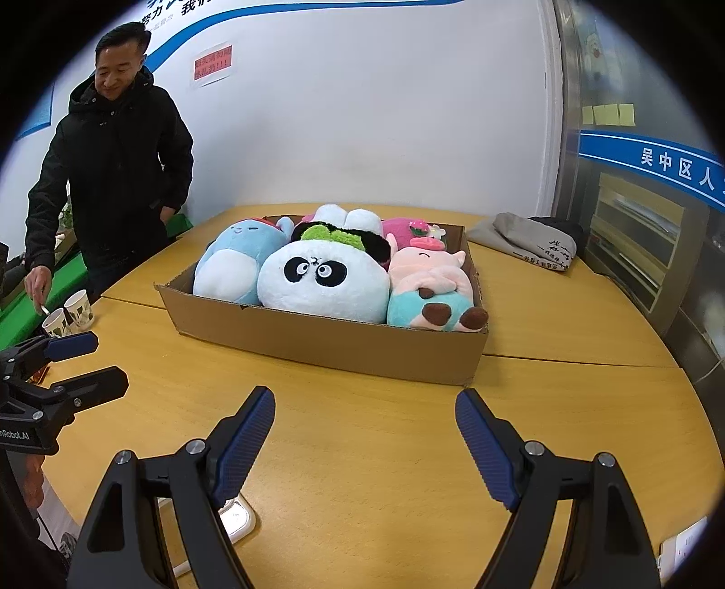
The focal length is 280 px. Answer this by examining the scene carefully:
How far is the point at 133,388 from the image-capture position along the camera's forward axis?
0.285 metres

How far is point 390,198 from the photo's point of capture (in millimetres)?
1057

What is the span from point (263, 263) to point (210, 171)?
1.134 meters

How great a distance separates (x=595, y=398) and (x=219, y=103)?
1.590 meters

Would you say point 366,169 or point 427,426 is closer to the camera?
point 427,426

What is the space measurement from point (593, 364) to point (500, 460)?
1.367 ft

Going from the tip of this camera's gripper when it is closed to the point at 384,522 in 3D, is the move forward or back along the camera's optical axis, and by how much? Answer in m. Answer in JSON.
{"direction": "forward", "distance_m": 0.058}

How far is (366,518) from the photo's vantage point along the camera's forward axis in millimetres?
190

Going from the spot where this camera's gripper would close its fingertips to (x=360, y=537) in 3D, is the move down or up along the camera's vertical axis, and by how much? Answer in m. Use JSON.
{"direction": "down", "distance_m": 0.147}

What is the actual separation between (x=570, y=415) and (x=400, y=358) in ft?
0.770

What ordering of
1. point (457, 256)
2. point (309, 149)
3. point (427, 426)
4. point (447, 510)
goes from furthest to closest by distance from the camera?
point (309, 149) > point (457, 256) > point (427, 426) > point (447, 510)

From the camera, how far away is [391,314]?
1.033 feet

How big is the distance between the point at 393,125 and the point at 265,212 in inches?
23.77

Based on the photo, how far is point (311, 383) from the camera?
0.319 m

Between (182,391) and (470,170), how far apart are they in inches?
43.77

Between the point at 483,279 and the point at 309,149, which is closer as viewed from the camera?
the point at 483,279

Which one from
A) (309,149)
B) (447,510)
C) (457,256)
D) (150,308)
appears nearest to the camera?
(447,510)

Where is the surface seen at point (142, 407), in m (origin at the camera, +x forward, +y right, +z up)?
(0.262, -0.286, -0.122)

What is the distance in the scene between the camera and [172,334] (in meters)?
0.388

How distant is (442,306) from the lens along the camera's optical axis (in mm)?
257

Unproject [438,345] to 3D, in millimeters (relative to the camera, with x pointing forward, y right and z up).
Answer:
(280, 77, -33)

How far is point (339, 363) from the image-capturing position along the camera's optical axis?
1.079ft

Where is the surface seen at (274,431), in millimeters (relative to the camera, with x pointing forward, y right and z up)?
(263, -92, -123)

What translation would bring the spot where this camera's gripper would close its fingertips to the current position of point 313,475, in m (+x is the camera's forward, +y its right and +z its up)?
(0.095, -0.047, -0.113)

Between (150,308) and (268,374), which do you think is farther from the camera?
(150,308)

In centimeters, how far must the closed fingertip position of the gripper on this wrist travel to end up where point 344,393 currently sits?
18.9

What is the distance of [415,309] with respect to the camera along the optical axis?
288 millimetres
